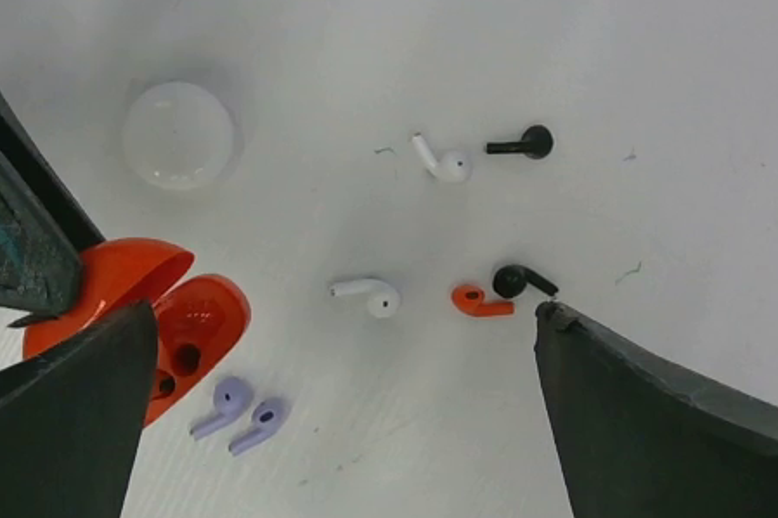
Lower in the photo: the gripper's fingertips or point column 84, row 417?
Point column 84, row 417.
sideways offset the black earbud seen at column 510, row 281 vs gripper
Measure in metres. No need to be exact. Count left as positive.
-0.08
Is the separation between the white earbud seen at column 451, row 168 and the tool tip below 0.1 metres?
No.
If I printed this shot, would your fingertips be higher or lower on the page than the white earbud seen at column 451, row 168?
Lower.
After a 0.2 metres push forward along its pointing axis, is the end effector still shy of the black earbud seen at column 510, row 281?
No.
